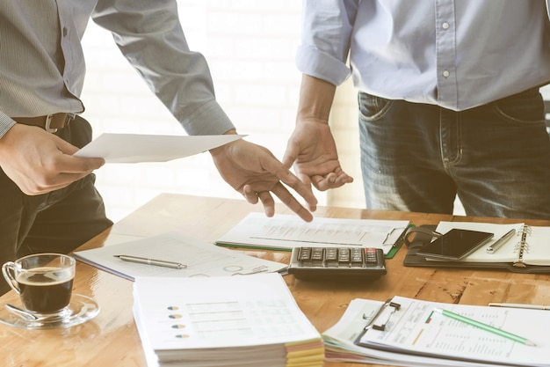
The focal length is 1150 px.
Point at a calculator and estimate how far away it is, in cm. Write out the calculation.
Pixel: (337, 263)
Edge pixels: (290, 263), (385, 263)
Size in pixels = 385 - 290 = 95 px
Physical size ≈ 13.1 cm
Distance from the camera = focal length · physical size / size in pixels = 1150 · 13.1 / 95 = 158.6 cm
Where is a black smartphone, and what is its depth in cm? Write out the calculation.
Pixel: (455, 245)
Edge pixels: (416, 253), (492, 235)
Size in pixels = √((492 - 416)² + (253 - 235)²) = 78 px
Physical size ≈ 11.4 cm
Distance from the camera = focal length · physical size / size in pixels = 1150 · 11.4 / 78 = 168.1 cm
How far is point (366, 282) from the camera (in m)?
1.59
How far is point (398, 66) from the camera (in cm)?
203.0
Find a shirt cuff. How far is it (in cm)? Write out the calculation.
Pixel: (322, 65)
Edge pixels: (297, 54), (349, 77)
Size in pixels = √((349 - 297)² + (77 - 54)²) = 57 px
Physical size ≈ 10.3 cm
Distance from the camera = focal length · physical size / size in pixels = 1150 · 10.3 / 57 = 207.8 cm
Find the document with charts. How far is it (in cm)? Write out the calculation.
Pixel: (313, 232)
Edge pixels: (216, 241), (404, 231)
Size in pixels = √((404 - 216)² + (241 - 231)²) = 188 px
Physical size ≈ 29.5 cm
Distance from the camera = focal length · physical size / size in pixels = 1150 · 29.5 / 188 = 180.5 cm
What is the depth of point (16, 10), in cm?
168.6
